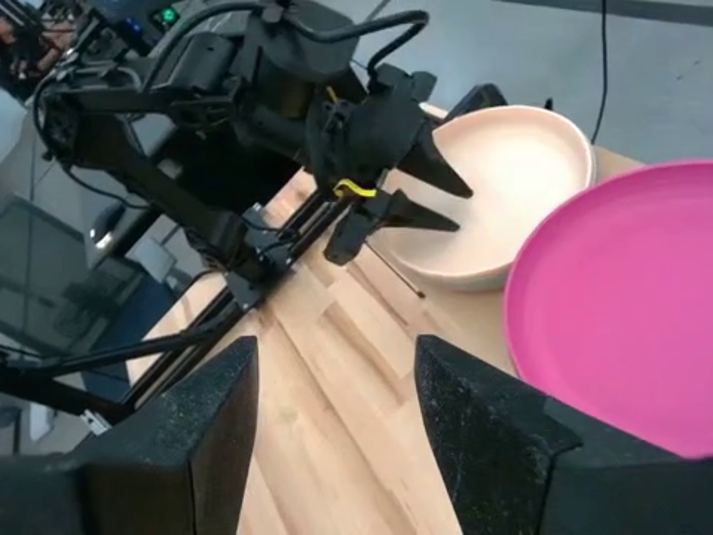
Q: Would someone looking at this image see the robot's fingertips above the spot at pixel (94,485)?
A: yes
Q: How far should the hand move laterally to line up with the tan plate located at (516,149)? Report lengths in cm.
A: right by 20.5
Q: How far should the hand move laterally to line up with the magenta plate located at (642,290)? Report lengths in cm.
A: right by 22.2
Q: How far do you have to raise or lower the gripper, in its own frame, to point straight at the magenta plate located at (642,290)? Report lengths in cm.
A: down by 6.9
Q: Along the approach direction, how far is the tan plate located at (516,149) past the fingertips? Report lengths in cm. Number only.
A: 38.8
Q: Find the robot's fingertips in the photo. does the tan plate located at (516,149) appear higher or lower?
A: higher
